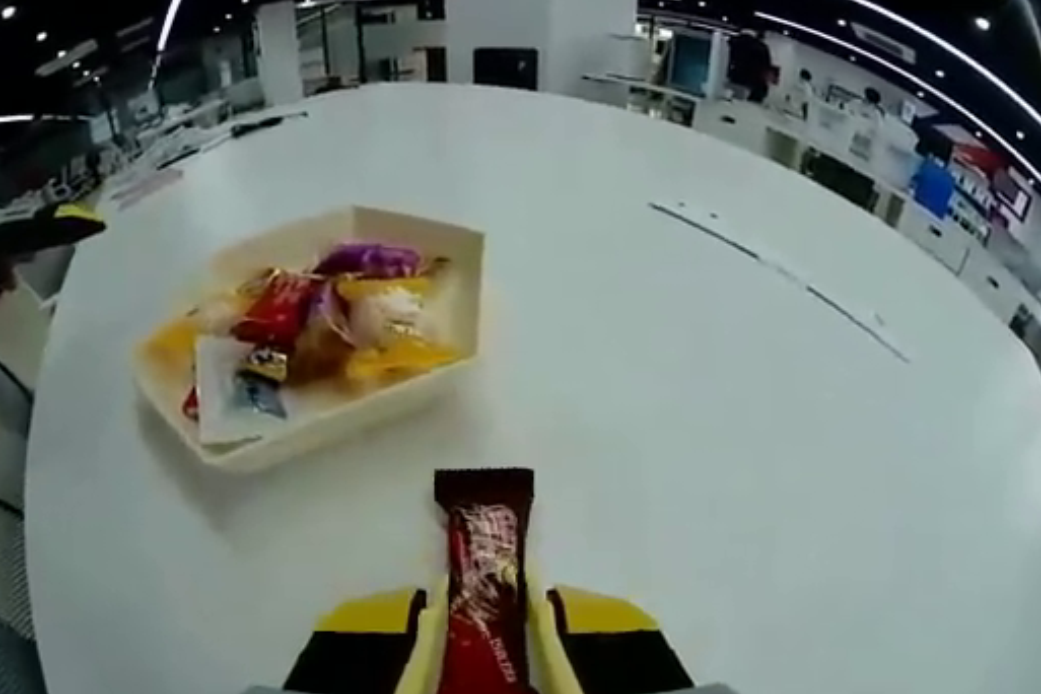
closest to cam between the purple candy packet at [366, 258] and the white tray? The white tray.
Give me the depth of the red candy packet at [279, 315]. 0.198 metres.
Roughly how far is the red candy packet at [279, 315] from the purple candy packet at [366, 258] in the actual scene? 0.073 metres.
